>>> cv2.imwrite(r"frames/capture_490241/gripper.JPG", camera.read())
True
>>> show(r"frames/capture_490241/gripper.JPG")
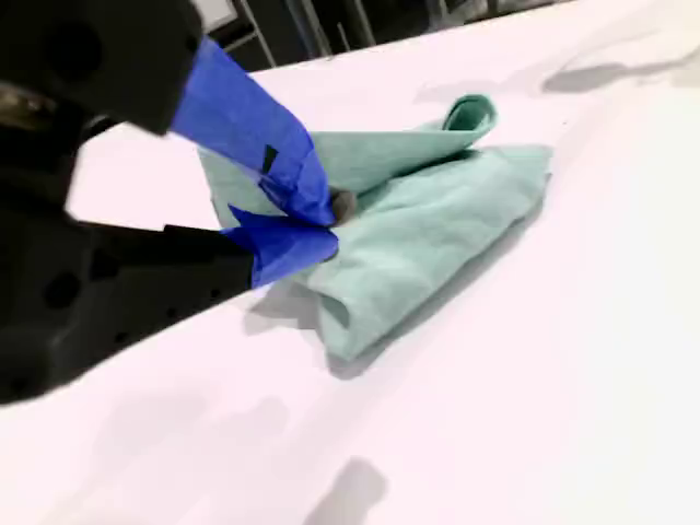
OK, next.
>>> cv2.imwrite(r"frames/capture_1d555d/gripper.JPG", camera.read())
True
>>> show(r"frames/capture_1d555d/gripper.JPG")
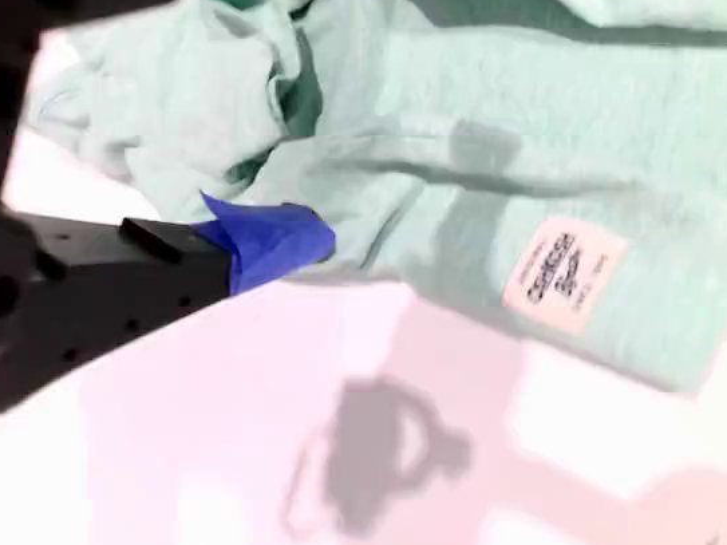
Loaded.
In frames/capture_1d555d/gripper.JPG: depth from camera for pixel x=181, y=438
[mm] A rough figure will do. 229 millimeters
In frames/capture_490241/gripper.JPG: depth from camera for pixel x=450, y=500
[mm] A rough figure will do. 130 millimeters
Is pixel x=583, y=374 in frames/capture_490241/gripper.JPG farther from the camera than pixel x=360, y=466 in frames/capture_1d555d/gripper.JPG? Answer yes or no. No
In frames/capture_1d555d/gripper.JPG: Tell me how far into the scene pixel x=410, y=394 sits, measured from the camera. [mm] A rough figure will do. 167 millimeters
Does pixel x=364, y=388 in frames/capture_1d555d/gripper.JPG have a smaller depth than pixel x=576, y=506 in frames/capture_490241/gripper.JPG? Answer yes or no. No
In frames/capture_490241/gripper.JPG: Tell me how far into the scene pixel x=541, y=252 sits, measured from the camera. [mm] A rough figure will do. 205 millimeters
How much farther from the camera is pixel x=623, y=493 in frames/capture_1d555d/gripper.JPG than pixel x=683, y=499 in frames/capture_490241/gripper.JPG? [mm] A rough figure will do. 22 millimeters
